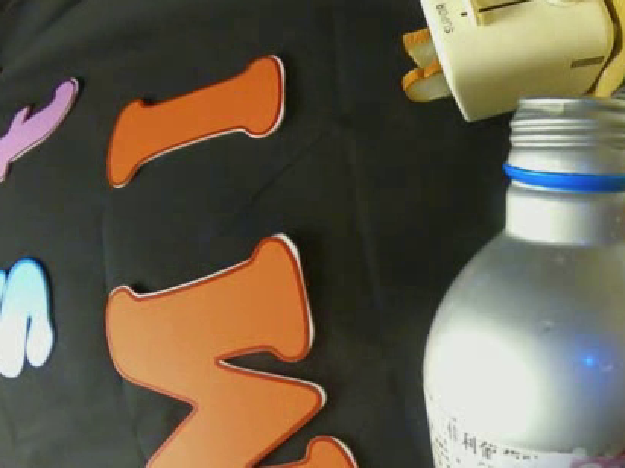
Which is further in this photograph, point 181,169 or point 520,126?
point 181,169

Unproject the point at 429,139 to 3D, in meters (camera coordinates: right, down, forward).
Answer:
(0.129, -0.126, 0.550)

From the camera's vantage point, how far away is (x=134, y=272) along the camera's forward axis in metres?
0.675

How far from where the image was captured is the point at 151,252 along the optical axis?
0.678m

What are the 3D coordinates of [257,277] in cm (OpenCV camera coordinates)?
(-6.7, 5.5, 58.3)

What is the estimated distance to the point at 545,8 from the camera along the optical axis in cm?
34.0

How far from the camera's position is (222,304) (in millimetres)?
588

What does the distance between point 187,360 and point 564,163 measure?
0.578 metres

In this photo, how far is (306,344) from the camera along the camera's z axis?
528mm

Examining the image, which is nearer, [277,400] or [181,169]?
[277,400]

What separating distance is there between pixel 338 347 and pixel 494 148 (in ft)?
1.014

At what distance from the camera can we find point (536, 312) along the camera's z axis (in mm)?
71

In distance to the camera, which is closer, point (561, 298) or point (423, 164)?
point (561, 298)

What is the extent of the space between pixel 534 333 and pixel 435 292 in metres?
0.449

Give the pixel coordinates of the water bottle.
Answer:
(564, 374)

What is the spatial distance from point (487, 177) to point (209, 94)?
390mm

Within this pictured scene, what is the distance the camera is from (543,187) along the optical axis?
0.247 ft

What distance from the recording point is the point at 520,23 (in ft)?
1.143
